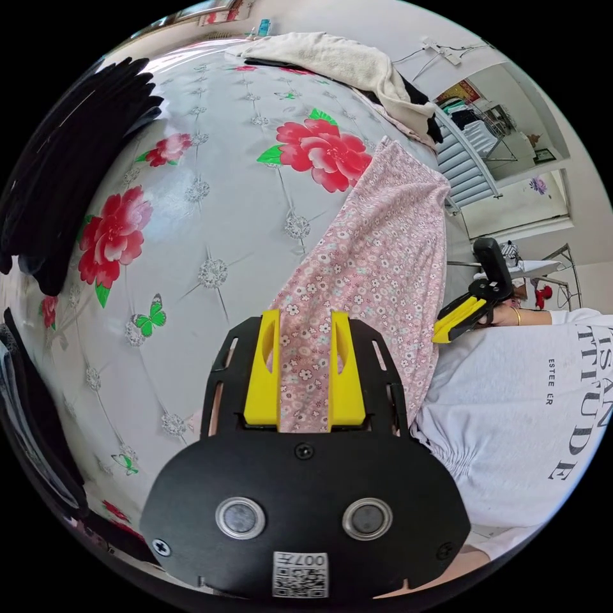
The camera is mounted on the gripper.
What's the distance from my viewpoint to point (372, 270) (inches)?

About 10.0 in.

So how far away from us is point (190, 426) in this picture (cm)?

About 18.5 cm.

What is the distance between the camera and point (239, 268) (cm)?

About 22.2 cm.

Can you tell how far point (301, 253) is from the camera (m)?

About 0.248 m.

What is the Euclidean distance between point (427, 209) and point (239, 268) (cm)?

About 46.0 cm.

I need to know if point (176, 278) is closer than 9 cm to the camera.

No.

